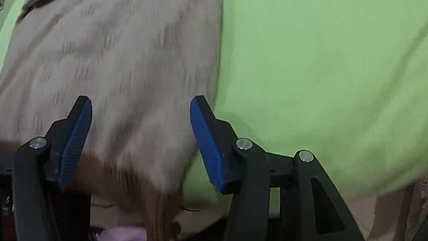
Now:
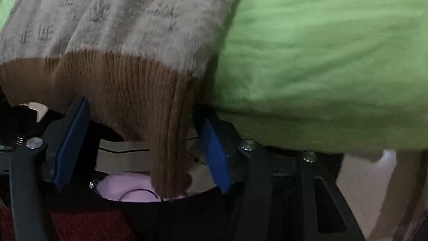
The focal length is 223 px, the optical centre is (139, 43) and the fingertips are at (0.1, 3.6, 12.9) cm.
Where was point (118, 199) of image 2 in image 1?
out of view
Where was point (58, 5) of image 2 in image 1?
[48, 104]
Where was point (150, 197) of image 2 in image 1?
out of view
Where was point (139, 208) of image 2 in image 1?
out of view
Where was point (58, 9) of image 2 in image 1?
[49, 108]
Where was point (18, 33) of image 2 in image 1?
[10, 119]
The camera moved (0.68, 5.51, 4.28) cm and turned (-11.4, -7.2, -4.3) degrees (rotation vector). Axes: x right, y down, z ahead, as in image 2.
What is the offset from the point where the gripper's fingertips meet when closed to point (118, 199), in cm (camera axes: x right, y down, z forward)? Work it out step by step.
In image 1: out of view, so can't triangulate
Depth ≈ 29.2 cm
Right of the camera ≈ -3.3 cm
Down from the camera ≈ 24.9 cm
Offset = (right, down, depth) − fingertips = (-3.3, 24.9, 29.2) − (0.1, 3.6, 12.9) = (-3.4, 21.3, 16.3) cm
If I closed now, would that point be between the fingertips? no
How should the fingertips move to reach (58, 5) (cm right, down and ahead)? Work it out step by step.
In image 1: (48, 104)
Lens distortion: too large to triangulate
Depth ≈ 22.6 cm
Right of the camera ≈ -8.7 cm
Down from the camera ≈ -4.1 cm
Offset = (right, down, depth) − fingertips = (-8.7, -4.1, 22.6) − (0.1, 3.6, 12.9) = (-8.8, -7.7, 9.7) cm
If I closed now, would that point be between the fingertips? no
